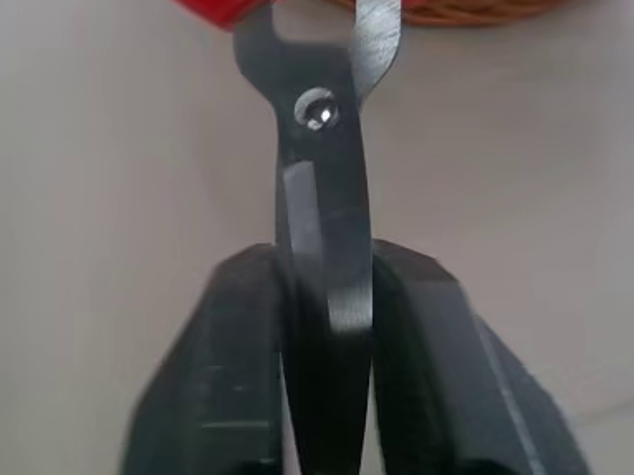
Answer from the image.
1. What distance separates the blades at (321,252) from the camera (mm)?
84 mm
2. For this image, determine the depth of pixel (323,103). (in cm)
9.4 cm
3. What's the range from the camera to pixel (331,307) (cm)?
8.1 cm
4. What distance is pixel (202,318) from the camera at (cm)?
7.3 cm
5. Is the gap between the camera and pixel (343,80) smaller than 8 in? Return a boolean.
true
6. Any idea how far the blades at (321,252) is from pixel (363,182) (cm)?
1.1 cm
